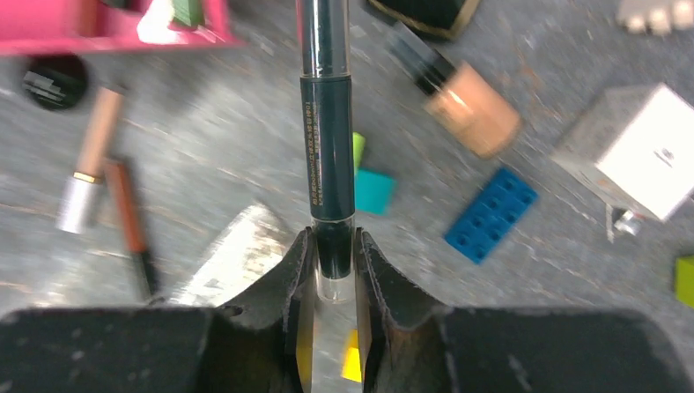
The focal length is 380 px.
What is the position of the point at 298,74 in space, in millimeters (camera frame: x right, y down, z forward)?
(-32, -80, 248)

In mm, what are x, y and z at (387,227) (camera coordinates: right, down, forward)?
(28, 22, 271)

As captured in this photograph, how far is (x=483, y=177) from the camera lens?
10.44 inches

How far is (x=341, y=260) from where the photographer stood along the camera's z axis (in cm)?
14.1

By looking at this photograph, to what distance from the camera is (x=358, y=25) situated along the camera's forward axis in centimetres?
24.3

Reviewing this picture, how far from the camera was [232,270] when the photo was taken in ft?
0.888

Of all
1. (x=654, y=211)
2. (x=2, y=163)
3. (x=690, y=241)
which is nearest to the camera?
(x=654, y=211)

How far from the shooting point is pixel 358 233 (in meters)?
0.138

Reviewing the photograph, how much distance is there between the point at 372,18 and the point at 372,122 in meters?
0.065

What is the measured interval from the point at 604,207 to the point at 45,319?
0.317m

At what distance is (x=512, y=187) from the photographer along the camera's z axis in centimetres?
25.5

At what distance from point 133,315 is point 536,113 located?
0.275m

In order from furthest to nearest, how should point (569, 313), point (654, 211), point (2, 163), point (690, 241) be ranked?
point (690, 241) > point (2, 163) > point (654, 211) > point (569, 313)

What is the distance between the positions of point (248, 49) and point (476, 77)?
0.143 meters

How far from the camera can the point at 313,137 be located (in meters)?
0.125

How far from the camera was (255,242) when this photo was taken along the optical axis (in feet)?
0.863

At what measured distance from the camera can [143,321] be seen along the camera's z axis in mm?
33

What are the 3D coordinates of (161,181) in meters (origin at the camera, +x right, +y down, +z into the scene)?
(-0.129, -0.011, 0.261)

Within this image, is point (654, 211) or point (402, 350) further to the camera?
point (654, 211)

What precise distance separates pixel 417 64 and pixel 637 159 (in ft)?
0.442

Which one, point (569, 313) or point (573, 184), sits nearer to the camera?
point (569, 313)

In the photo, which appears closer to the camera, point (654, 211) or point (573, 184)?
point (654, 211)

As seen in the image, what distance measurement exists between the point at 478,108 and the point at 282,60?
0.416 ft
